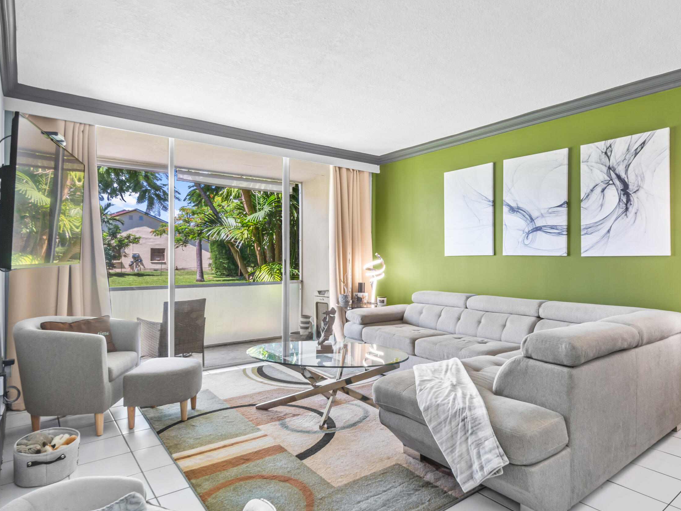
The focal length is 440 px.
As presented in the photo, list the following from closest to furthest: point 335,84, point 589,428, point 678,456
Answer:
point 589,428 < point 678,456 < point 335,84

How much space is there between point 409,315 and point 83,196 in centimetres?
331

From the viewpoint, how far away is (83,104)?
4.07 meters

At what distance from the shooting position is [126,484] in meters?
1.45

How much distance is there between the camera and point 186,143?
476 cm

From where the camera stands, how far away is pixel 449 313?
4.55 m

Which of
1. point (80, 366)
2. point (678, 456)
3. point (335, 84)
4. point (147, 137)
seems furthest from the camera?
point (147, 137)

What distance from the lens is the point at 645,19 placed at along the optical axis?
8.24ft

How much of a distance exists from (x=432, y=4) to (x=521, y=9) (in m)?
0.52

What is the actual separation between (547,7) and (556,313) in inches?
92.7

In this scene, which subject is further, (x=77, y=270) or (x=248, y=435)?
(x=77, y=270)

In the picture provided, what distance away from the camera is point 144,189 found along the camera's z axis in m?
4.57

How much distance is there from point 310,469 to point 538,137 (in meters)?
3.59

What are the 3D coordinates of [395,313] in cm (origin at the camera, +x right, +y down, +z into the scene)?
(64, 66, 495)

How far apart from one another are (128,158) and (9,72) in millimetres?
1190

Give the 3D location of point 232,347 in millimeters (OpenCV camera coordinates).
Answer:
(-1236, 1068, 5187)

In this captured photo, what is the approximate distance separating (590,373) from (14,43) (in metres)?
3.93

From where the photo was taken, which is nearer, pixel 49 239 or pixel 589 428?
pixel 589 428

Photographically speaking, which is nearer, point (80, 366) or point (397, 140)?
point (80, 366)

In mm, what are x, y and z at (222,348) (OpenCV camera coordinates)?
(-1325, 1064, 5128)

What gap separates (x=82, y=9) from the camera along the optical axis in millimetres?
2676

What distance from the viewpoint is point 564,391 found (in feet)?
6.36

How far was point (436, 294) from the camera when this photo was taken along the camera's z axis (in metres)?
4.90
